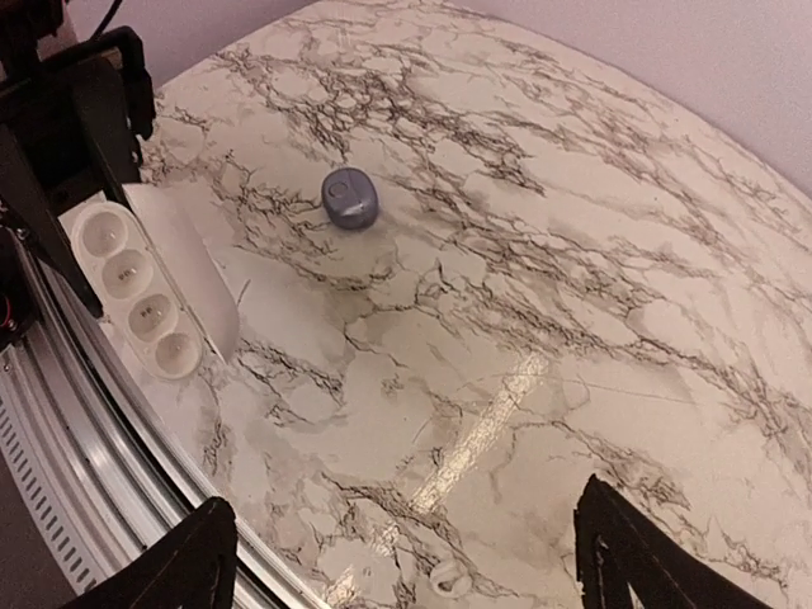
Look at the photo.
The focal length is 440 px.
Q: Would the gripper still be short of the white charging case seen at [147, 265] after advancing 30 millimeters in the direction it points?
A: yes
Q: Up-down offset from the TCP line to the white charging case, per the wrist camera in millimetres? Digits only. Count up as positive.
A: 44
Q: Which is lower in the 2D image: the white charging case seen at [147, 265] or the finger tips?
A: the finger tips
